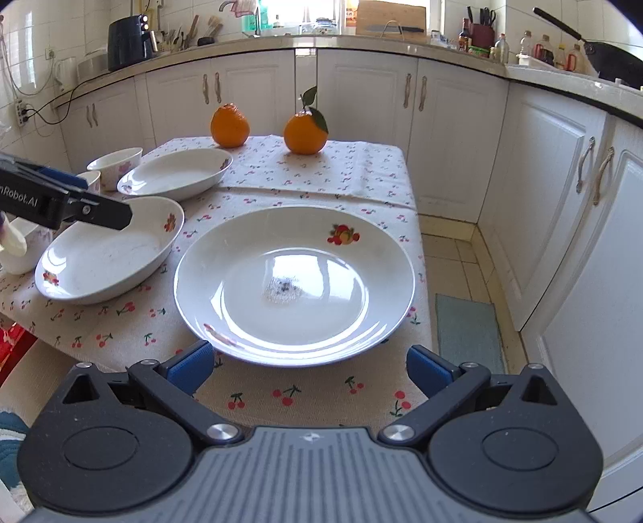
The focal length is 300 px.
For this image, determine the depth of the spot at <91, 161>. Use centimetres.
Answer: The depth is 140.8 centimetres.
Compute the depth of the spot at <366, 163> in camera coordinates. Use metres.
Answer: 0.497 metres from the camera.
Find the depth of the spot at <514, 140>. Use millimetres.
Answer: Maybe 817 millimetres.
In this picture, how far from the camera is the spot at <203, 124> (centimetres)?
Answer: Roughly 118.8 centimetres.
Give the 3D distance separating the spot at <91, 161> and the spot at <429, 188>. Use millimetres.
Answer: About 1940 millimetres, straight-line.
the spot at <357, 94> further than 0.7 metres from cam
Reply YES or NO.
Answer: YES
